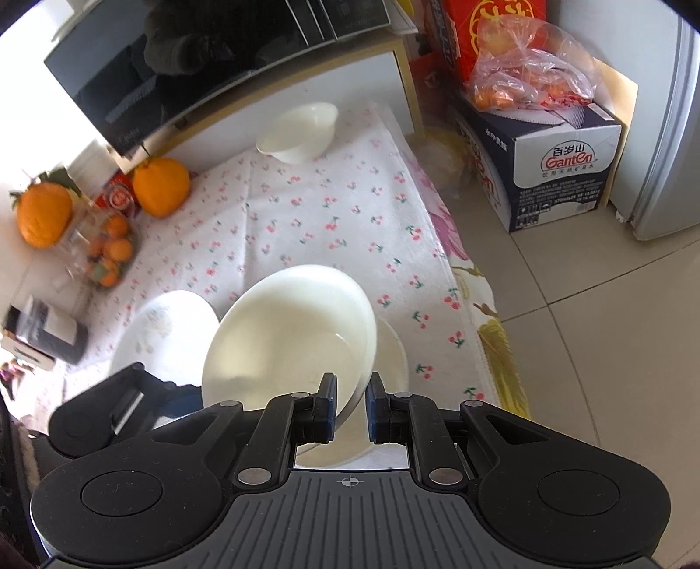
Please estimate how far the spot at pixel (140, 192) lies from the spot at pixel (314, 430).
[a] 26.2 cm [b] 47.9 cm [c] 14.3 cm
b
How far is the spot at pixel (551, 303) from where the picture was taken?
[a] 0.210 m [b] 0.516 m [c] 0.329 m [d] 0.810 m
b
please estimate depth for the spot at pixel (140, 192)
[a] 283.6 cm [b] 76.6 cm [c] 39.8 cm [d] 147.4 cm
c
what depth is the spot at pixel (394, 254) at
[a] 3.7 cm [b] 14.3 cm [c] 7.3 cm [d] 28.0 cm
d
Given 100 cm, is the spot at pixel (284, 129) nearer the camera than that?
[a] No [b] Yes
b
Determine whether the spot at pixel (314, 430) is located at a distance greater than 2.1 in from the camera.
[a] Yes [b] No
a
